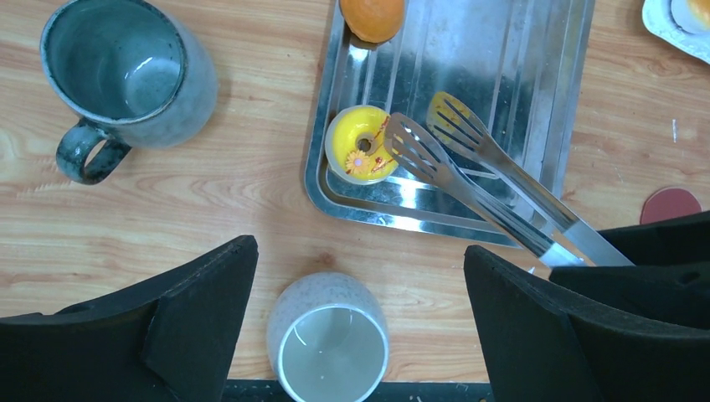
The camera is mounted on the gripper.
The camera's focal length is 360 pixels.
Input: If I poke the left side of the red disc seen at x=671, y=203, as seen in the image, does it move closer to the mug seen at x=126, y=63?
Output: no
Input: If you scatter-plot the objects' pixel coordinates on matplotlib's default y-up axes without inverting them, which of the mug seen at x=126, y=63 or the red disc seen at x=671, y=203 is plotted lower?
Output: the mug
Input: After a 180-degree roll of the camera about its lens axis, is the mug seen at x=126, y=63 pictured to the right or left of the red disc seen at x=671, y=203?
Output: right
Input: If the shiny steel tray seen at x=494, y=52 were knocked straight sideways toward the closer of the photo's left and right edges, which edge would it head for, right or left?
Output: right
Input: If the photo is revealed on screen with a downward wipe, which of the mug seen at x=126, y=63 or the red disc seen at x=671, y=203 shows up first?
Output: the mug
